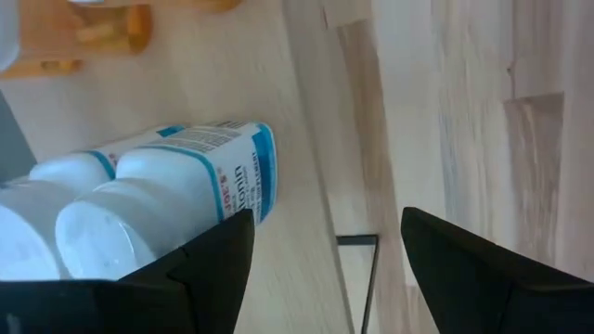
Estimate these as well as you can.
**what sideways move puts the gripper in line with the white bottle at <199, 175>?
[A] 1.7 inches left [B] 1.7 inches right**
A

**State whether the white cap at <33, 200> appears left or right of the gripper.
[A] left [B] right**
A

